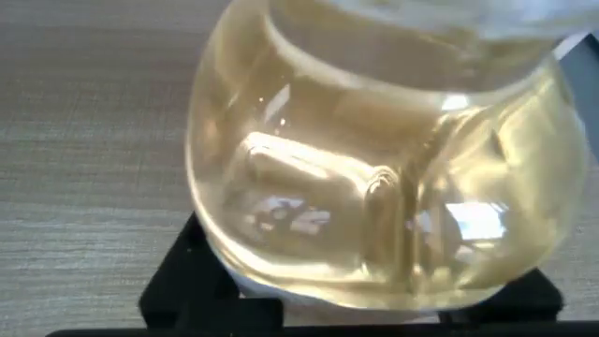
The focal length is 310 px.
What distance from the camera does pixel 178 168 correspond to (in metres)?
0.184

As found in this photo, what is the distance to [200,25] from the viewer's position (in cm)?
23.4

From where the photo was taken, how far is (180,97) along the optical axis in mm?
205
